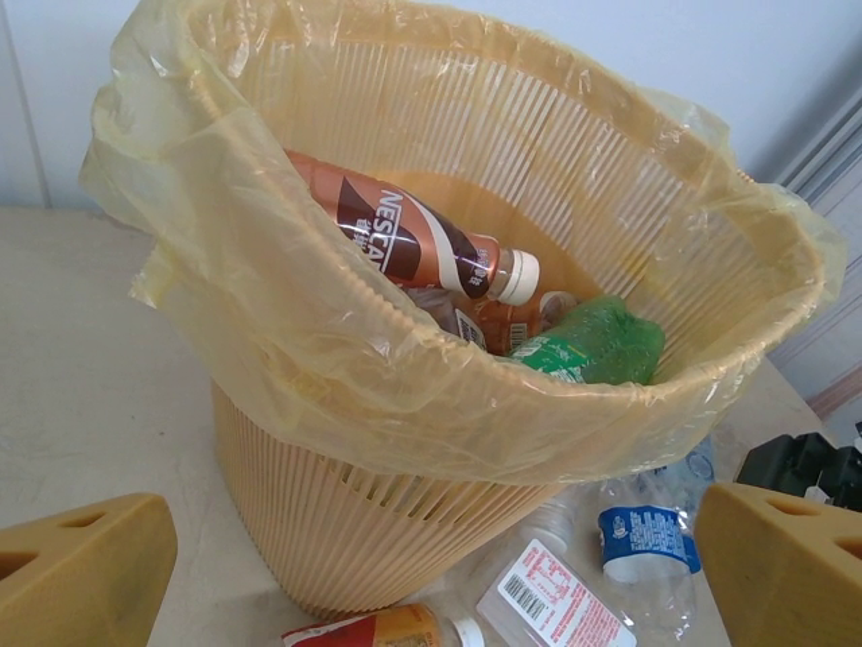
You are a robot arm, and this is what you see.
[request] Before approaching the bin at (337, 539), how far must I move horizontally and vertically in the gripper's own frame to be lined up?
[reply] 1.6 inches left; 4.7 inches down
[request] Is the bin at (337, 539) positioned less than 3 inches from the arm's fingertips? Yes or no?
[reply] no
